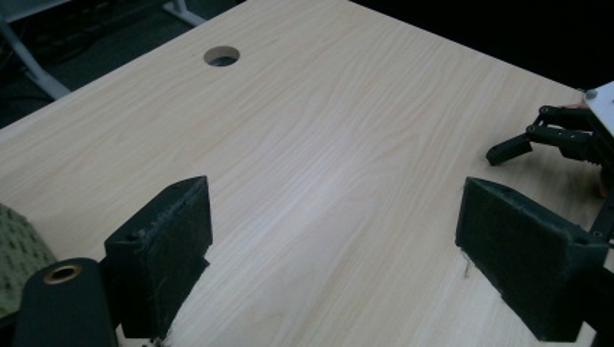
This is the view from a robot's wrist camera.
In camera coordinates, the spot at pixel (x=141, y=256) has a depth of 6.2 centimeters.
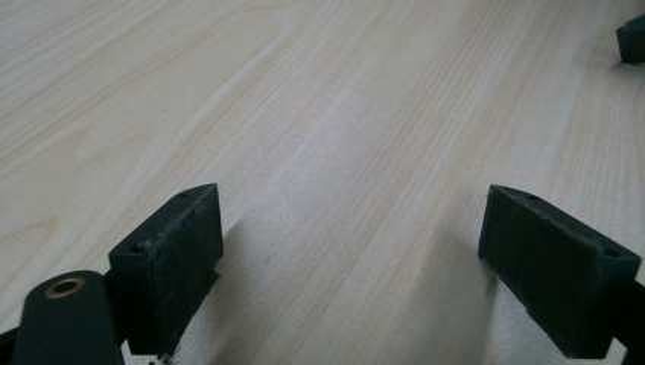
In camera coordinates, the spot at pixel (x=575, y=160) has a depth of 11.9 centimeters.
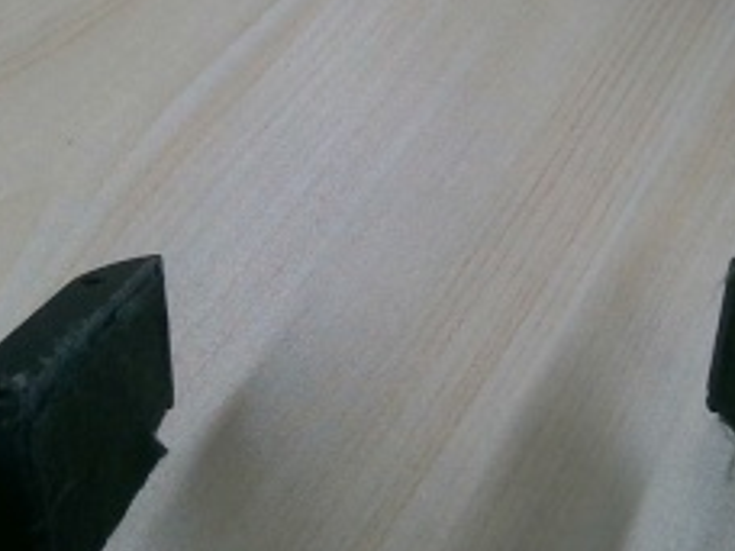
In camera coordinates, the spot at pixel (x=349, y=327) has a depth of 12.3 centimeters.
